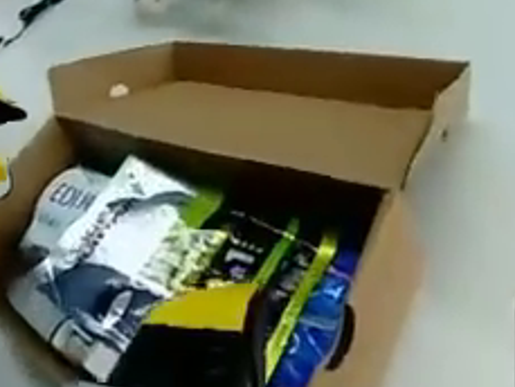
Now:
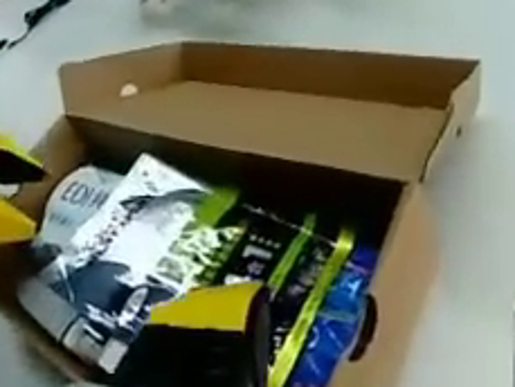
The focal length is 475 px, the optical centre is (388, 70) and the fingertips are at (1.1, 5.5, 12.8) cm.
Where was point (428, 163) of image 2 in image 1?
[409, 169]
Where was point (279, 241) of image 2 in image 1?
[262, 246]
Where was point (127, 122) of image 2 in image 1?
[113, 124]
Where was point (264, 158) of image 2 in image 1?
[247, 162]
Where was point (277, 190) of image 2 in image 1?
[261, 194]
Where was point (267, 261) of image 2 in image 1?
[250, 266]
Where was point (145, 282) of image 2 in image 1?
[130, 285]
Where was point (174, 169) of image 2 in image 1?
[159, 172]
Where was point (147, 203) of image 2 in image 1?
[132, 206]
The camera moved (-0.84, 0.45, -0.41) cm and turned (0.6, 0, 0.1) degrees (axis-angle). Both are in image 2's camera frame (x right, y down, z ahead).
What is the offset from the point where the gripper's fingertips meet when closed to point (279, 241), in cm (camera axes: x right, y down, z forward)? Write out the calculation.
Same point in image 1: (262, 246)
Lens distortion: too large to triangulate
Depth by eye ≈ 23.4 cm
Right of the camera ≈ -5.7 cm
Down from the camera ≈ 9.0 cm
Offset = (right, down, depth) - fingertips = (-5.7, 9.0, 23.4) - (1.1, 5.5, 12.8) = (-6.8, 3.5, 10.6) cm
Between the fingers? no
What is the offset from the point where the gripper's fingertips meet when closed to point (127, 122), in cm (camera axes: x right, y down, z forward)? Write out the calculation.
Same point in image 1: (113, 124)
Lens distortion: too large to triangulate
Depth by eye ≈ 29.7 cm
Right of the camera ≈ -18.4 cm
Down from the camera ≈ 3.7 cm
Offset = (right, down, depth) - fingertips = (-18.4, 3.7, 29.7) - (1.1, 5.5, 12.8) = (-19.5, -1.8, 16.9) cm
Between the fingers? no
